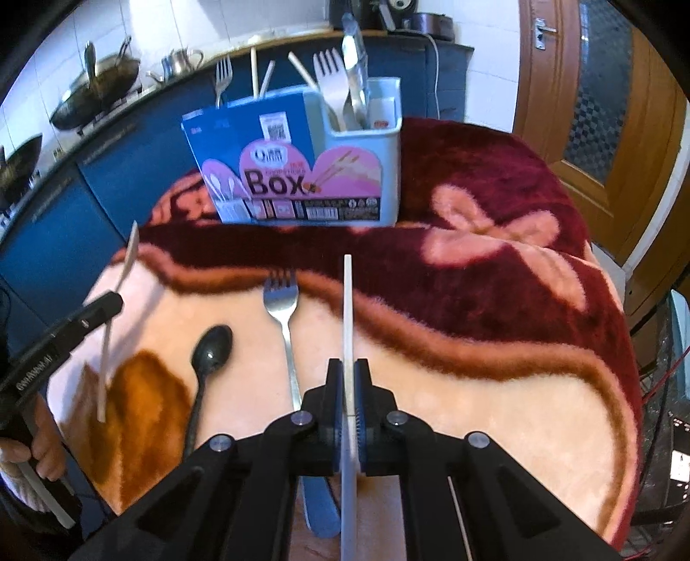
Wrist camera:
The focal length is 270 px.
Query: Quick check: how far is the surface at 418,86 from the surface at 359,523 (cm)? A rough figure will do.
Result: 123cm.
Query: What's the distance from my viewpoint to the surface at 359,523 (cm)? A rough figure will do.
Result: 9cm.
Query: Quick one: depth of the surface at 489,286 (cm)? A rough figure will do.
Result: 16cm.
